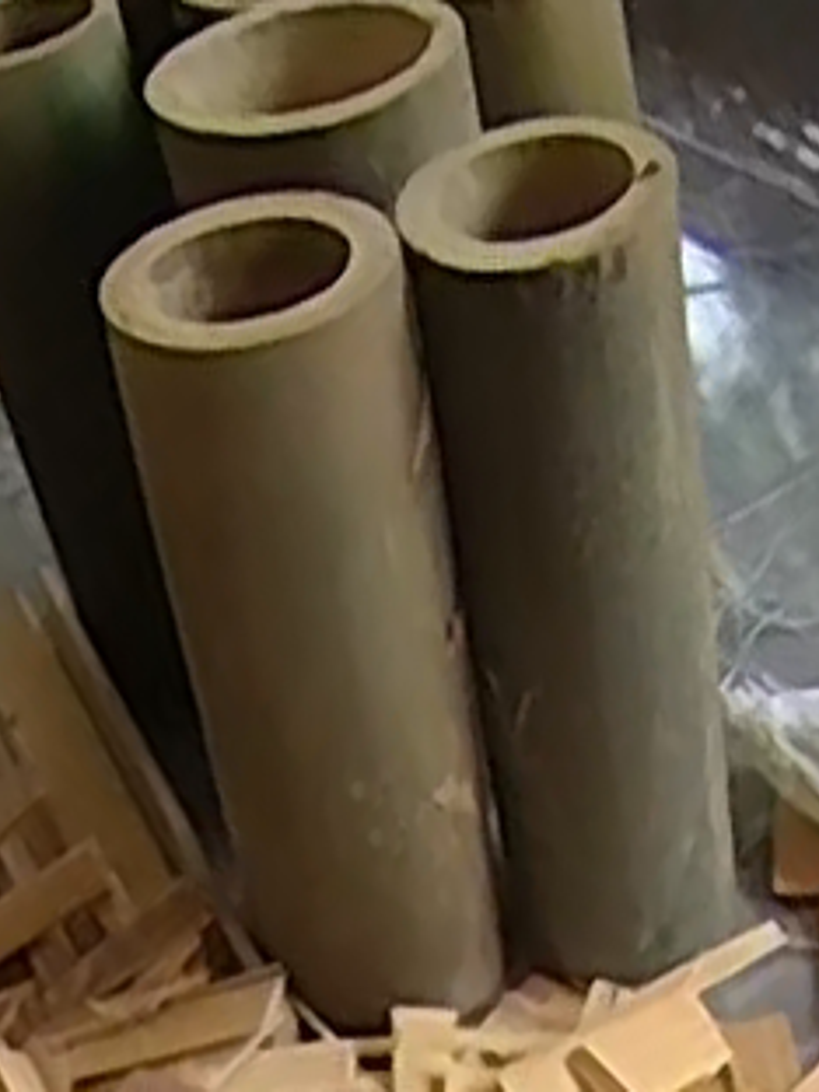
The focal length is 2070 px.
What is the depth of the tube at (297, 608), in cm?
61.8
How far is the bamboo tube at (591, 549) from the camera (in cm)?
64.8
